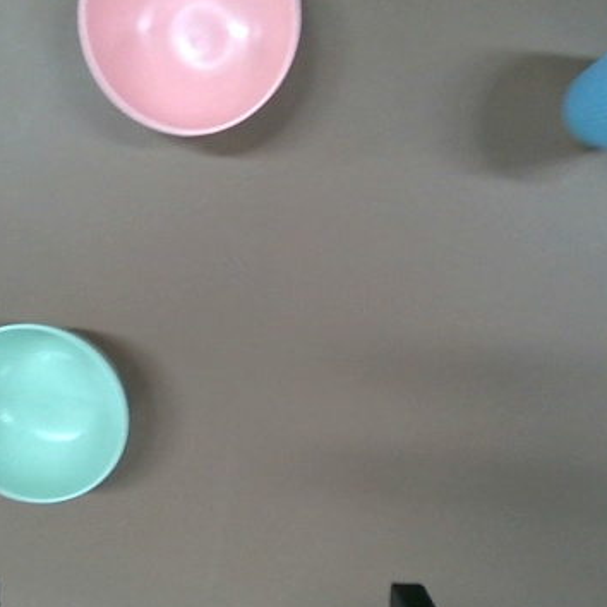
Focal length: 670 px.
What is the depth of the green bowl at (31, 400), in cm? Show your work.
Physical size ≈ 13.5 cm
Opposite edges: (34, 324), (34, 501)
Apparent size = 501 - 324 = 177 px
Distance = focal length · physical size / apparent size = 670 · 13.5 / 177 = 51.1 cm
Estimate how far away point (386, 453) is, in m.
0.525
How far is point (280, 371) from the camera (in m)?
0.513
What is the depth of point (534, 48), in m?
0.448
